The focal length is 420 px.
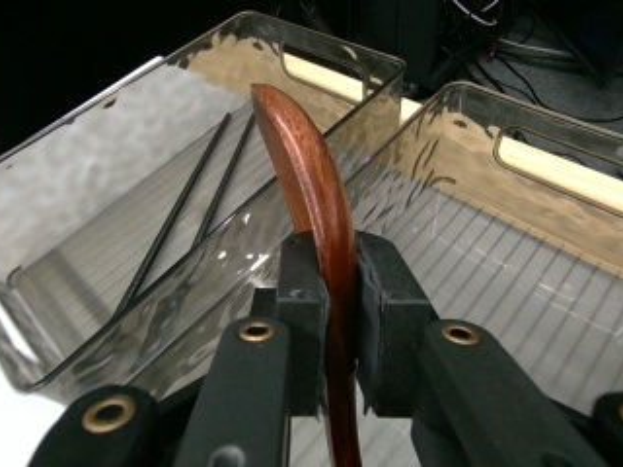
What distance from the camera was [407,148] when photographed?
24.1 cm

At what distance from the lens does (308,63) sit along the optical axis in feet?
1.06

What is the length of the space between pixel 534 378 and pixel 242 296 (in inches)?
5.89

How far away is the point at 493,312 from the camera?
0.772 feet

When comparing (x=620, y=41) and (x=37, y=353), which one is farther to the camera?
(x=620, y=41)

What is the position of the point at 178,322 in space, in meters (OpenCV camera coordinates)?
(-0.064, 0.042, 0.199)

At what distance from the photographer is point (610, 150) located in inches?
8.25

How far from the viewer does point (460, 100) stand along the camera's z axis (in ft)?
0.81

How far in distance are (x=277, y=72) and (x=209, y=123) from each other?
71 millimetres

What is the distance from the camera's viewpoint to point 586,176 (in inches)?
9.47

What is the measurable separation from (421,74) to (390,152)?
1161 mm

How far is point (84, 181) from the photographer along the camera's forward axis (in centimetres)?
29.4

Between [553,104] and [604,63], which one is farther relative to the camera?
[553,104]

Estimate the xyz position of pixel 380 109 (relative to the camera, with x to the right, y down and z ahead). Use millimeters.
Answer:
(41, -75, 257)

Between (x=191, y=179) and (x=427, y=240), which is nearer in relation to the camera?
(x=427, y=240)

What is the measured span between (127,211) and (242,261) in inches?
5.63

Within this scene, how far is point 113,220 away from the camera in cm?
30.7

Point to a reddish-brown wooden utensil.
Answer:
(308, 183)
